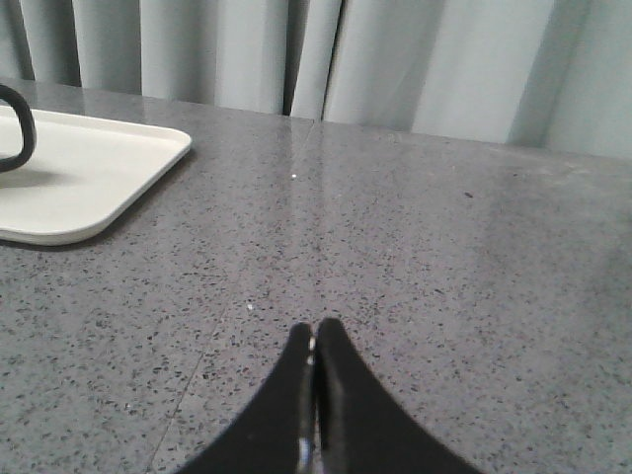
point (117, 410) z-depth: 197 mm.
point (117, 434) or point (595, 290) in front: Point (117, 434).
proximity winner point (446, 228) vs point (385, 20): Point (446, 228).
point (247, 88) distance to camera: 622 mm.
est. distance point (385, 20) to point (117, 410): 513 mm.
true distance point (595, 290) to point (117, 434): 290 mm.
